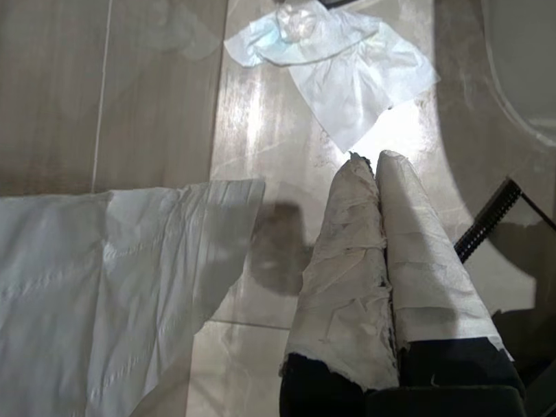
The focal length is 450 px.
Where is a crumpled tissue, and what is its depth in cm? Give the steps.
Location: (338, 71)
Edges: (274, 11), (390, 108)
Apparent size = √((390 - 274)² + (108 - 11)²) = 151 px
True size ≈ 19.9 cm
Distance from the camera = focal length · true size / apparent size = 450 · 19.9 / 151 = 59.3 cm
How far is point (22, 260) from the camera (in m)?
0.114
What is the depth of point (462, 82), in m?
0.603
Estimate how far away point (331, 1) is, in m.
0.567
